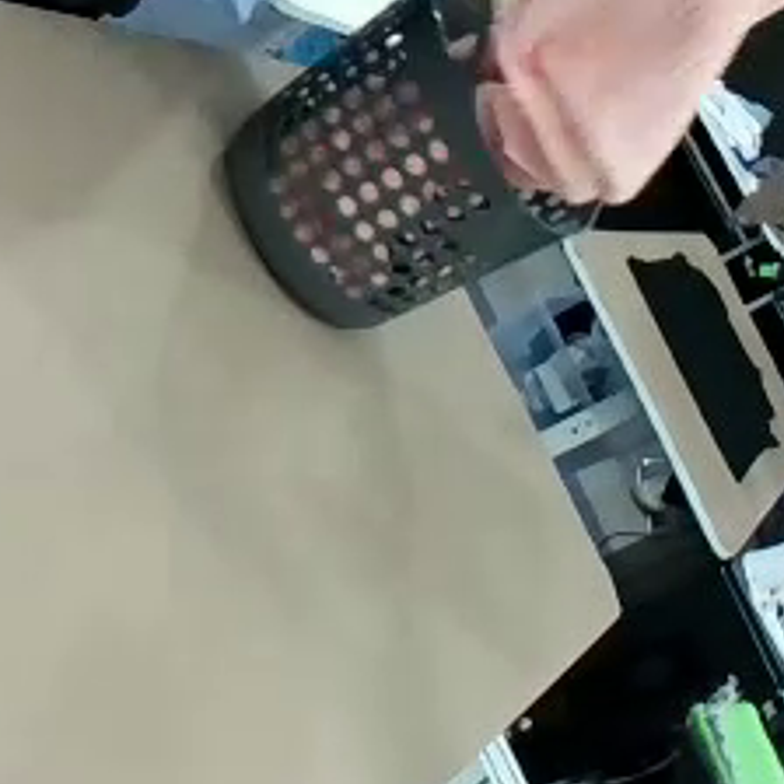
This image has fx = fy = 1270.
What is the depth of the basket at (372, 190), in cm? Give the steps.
Real size: about 18.5 cm
Edge pixels: (338, 54), (454, 289)
Apparent size = sqrt((454 - 338)^2 + (289 - 54)^2) = 262 px
Distance from the camera = focal length * real size / apparent size = 1270 * 18.5 / 262 = 89.7 cm
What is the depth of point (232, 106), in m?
1.00
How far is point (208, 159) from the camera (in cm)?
92.7
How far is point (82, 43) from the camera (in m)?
0.85
